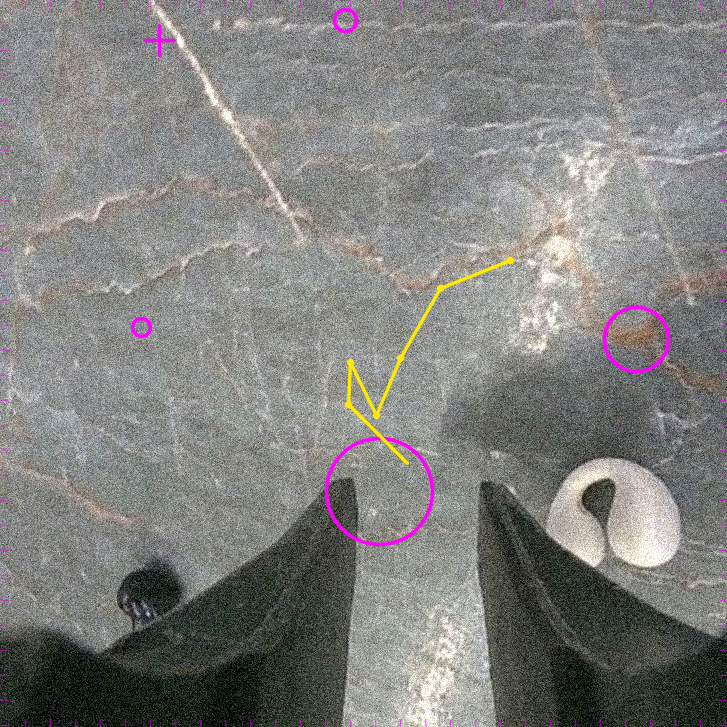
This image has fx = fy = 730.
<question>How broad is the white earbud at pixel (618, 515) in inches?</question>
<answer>1.1 in, roughly.</answer>
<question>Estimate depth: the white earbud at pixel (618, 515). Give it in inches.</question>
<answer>Roughly 5.8 in from the viewpoint.</answer>
